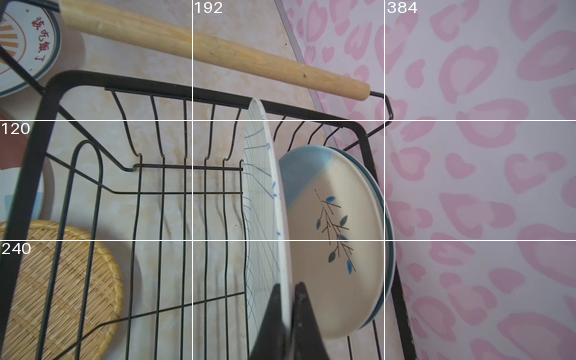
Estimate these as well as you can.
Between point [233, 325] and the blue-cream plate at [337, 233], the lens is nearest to the blue-cream plate at [337, 233].
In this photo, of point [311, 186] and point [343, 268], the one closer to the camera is point [343, 268].
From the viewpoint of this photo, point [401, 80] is 332 millimetres away.
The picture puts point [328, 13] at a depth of 420 millimetres.
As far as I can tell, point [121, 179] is 275 millimetres from the camera.
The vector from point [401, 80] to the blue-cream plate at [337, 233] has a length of 274 millimetres.
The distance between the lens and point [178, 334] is 256 millimetres.
